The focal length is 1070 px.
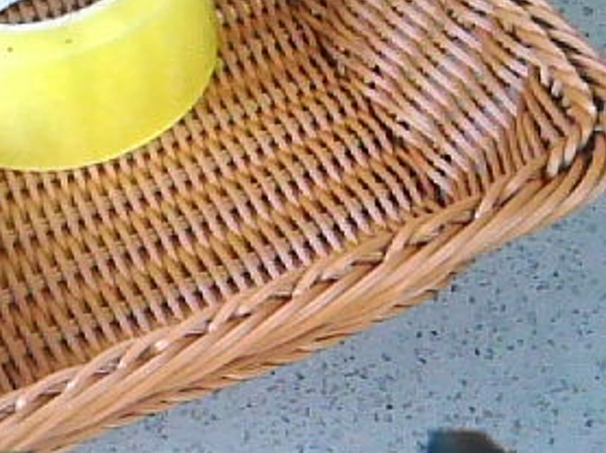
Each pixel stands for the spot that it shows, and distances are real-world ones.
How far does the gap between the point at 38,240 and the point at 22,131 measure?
0.112ft

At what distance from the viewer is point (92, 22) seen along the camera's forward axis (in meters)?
0.316

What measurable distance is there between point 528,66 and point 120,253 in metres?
0.131

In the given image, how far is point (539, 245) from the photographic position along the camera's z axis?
1.080ft

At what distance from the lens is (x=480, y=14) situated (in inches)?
12.28

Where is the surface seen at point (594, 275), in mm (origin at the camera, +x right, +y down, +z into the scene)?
(86, 15, 321)

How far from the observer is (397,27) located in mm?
342

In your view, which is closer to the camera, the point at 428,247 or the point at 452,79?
the point at 428,247

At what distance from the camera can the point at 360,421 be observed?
0.297m

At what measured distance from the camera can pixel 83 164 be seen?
34.4 cm

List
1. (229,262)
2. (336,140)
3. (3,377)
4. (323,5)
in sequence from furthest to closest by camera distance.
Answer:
(323,5)
(336,140)
(229,262)
(3,377)

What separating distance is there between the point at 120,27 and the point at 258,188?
65mm

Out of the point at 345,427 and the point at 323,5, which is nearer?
the point at 345,427

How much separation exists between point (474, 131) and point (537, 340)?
0.063m

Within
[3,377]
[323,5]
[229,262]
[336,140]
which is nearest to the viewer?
[3,377]

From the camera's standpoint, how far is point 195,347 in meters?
0.235

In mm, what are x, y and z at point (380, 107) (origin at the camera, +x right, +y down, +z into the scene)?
(25, -39, 351)

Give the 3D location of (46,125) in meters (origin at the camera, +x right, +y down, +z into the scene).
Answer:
(-0.079, -0.031, 0.327)

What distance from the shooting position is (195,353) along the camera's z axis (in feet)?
0.770

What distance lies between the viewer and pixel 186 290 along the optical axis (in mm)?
313

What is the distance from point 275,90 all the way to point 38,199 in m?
0.088

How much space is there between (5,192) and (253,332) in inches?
5.48

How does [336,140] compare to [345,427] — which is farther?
[336,140]
